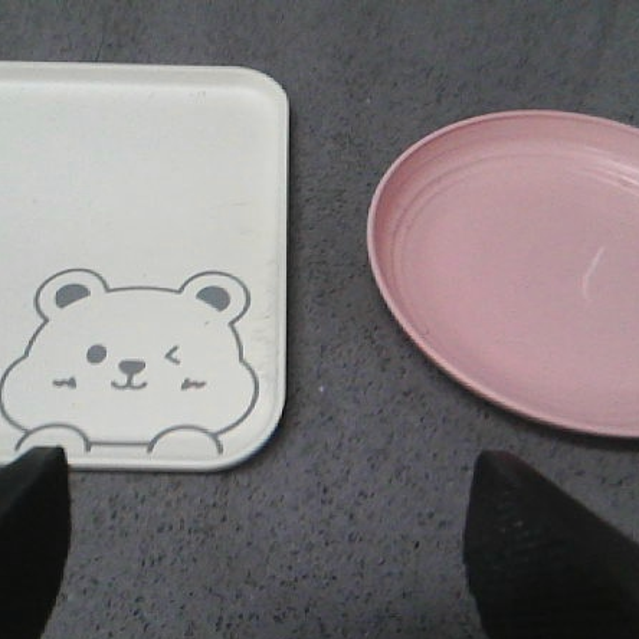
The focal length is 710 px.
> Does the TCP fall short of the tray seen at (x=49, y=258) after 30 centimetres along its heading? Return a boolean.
false
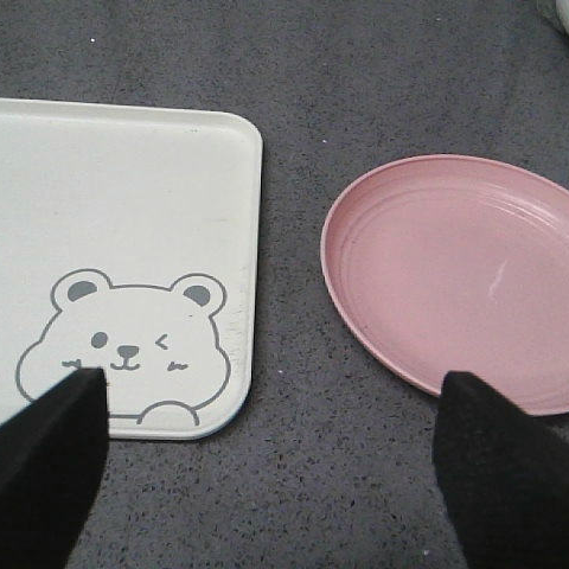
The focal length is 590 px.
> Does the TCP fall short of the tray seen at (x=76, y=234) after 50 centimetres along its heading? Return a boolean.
false
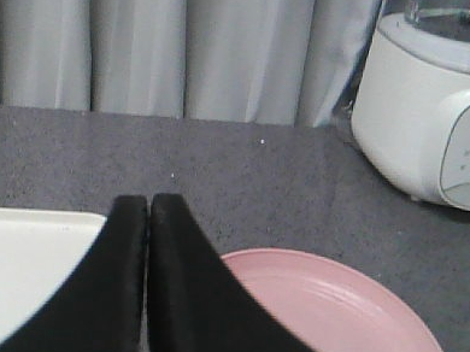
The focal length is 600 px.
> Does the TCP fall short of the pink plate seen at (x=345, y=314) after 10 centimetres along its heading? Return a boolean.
true
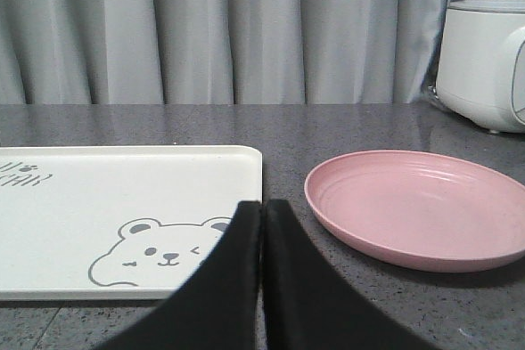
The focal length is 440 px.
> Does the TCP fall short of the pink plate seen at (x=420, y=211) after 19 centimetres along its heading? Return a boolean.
true
